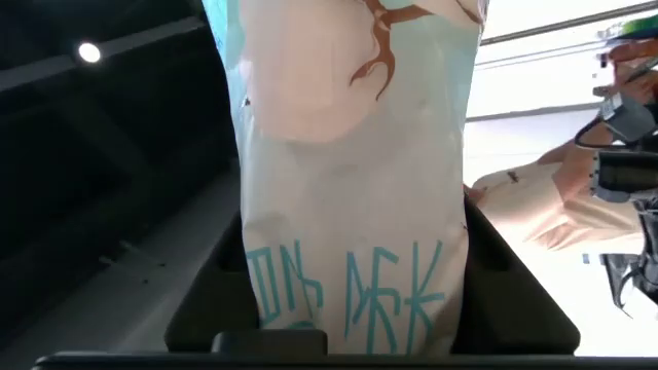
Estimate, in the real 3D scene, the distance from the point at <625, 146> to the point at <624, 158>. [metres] 0.014
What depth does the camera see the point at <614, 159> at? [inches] 15.3
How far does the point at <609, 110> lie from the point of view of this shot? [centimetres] 37.4
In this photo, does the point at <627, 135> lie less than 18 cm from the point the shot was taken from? No
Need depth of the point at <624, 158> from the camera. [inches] 15.0
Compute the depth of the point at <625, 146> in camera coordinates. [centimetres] 38.0
